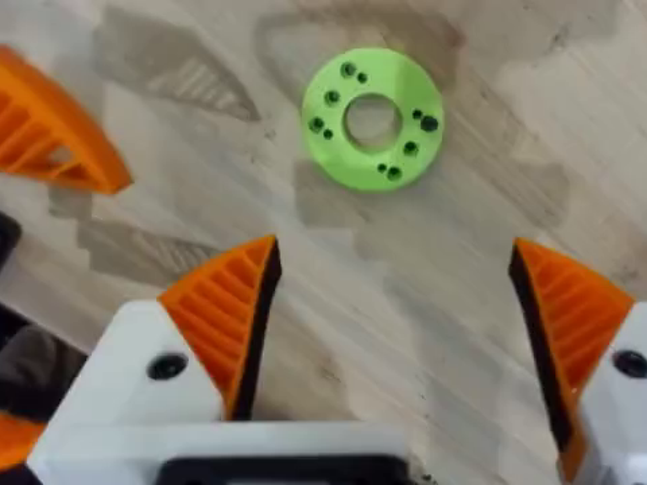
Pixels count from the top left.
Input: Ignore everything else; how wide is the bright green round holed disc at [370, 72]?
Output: I'd estimate 8.6cm.
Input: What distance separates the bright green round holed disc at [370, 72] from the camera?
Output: The depth is 29.2cm.
